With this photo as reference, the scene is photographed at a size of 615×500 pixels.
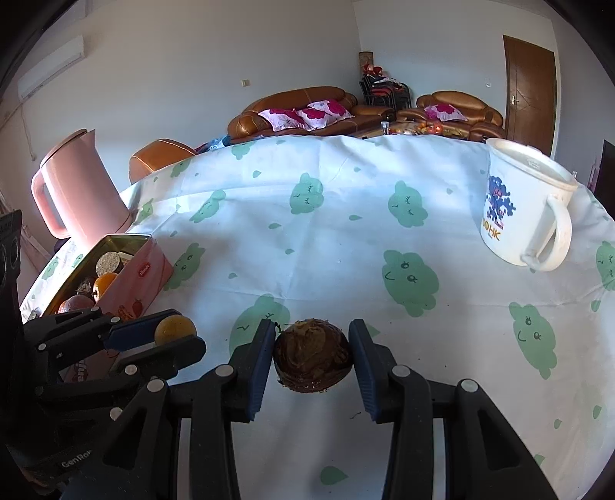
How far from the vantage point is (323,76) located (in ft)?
8.94

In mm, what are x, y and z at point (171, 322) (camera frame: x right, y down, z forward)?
(-83, 34, 121)

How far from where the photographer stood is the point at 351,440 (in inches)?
3.86

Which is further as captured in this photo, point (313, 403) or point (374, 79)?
point (374, 79)

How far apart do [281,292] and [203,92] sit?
277.6cm

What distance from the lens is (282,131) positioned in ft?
6.30

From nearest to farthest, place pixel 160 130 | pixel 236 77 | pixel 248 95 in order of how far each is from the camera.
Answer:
1. pixel 160 130
2. pixel 236 77
3. pixel 248 95

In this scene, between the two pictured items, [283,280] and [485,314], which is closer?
[485,314]

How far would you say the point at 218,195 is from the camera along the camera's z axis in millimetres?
320

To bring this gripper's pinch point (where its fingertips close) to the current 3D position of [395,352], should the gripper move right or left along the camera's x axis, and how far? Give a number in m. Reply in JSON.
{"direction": "right", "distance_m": 0.051}

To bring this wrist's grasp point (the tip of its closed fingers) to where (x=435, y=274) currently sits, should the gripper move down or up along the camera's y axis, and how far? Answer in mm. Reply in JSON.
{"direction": "up", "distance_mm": 29}

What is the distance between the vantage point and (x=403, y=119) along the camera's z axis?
2.55m

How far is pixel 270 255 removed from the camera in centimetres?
21.6

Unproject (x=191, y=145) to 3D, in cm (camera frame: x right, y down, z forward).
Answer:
(-128.7, -128.7, 208.3)

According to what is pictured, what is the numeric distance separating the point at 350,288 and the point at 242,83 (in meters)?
3.01

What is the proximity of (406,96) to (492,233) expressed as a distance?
13.360 feet

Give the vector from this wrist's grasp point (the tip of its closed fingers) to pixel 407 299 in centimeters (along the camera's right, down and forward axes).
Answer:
(6.8, -1.2, 2.7)

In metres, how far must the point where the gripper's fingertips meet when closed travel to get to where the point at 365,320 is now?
0.04

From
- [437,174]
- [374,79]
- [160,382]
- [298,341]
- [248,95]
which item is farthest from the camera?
[374,79]

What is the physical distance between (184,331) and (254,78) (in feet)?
10.26

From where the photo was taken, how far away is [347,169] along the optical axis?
27.1cm

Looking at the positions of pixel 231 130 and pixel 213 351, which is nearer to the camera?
pixel 213 351

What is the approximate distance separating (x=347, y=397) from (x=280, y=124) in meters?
2.43

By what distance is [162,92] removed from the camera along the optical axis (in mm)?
1548

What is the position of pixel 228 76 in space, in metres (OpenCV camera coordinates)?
(-0.941, -2.151, 1.927)

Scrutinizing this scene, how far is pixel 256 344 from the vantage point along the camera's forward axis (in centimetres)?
9.5

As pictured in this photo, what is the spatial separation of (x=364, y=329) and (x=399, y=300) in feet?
0.21
